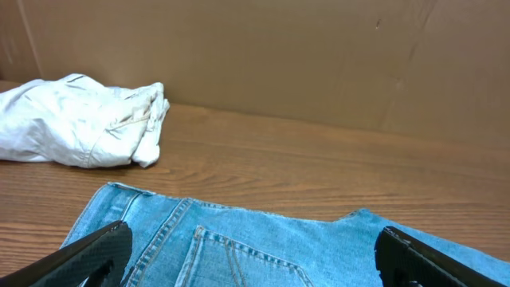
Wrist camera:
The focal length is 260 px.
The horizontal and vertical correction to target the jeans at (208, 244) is 51mm to the left and 142mm down.
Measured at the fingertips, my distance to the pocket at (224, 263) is 182mm.
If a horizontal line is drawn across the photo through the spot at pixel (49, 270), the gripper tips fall above it.
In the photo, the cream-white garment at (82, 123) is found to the left of the gripper.
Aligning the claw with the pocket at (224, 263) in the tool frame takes 32mm to the left and 145mm down.
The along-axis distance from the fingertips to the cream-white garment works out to 267mm.
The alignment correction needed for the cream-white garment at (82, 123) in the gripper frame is 247mm to the left and 62mm down.
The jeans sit 272mm from the camera.
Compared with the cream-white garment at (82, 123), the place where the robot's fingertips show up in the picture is lower.
